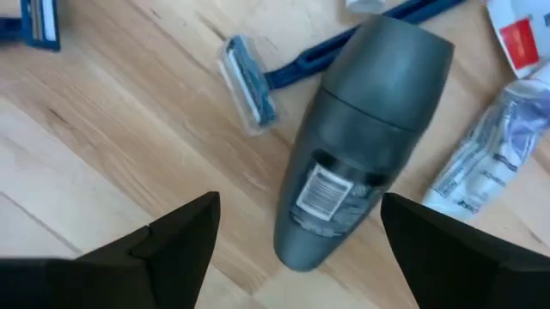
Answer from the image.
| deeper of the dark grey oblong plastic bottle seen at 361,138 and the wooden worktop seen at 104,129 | the wooden worktop |
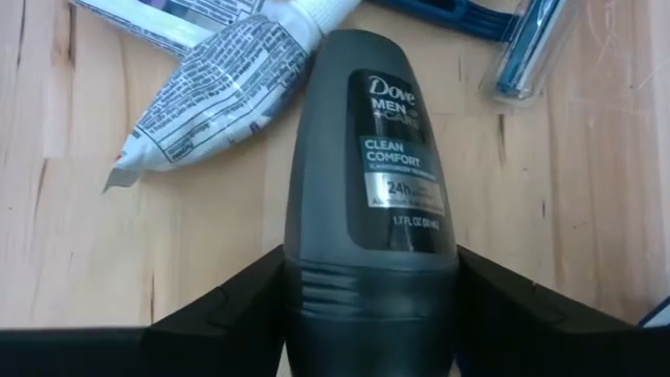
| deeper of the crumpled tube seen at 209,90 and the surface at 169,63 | the surface at 169,63 |
